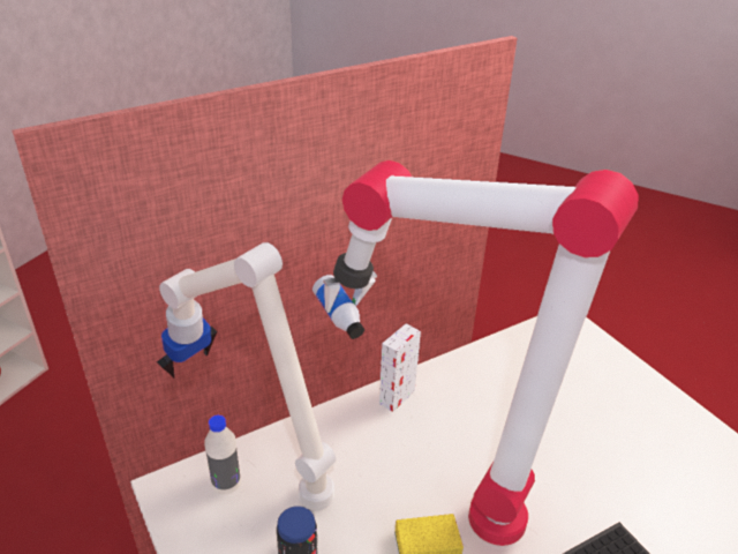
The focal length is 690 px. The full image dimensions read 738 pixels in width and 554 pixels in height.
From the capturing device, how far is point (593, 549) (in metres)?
1.25

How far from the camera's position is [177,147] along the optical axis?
142.0cm

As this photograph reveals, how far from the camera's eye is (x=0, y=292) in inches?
102.39

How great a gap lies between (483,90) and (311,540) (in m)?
1.17

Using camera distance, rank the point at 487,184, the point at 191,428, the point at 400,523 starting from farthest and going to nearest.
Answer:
the point at 191,428 > the point at 400,523 > the point at 487,184

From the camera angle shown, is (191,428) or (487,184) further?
(191,428)

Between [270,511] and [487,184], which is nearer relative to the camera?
[487,184]

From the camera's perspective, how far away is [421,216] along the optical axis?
3.370 ft

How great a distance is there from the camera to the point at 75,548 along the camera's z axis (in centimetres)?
221.2

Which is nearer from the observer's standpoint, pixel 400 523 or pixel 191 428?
pixel 400 523

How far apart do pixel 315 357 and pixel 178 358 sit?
2.237 feet

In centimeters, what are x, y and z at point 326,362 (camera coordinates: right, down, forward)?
(-12.3, 25.1, 202.0)

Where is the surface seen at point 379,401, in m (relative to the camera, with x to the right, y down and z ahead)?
(0.024, 0.274, 1.533)

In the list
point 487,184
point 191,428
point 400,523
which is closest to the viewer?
point 487,184

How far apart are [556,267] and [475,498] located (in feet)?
1.67

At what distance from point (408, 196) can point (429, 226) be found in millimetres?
925

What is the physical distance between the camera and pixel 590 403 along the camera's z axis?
156.2cm

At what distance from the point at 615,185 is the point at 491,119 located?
1.02 metres

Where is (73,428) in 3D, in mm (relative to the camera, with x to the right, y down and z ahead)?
(-1127, 578, 2610)

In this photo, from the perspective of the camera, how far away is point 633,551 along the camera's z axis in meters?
1.25

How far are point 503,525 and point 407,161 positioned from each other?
0.91m

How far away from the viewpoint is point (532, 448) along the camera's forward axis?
1.14 meters

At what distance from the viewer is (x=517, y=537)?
1.26 metres
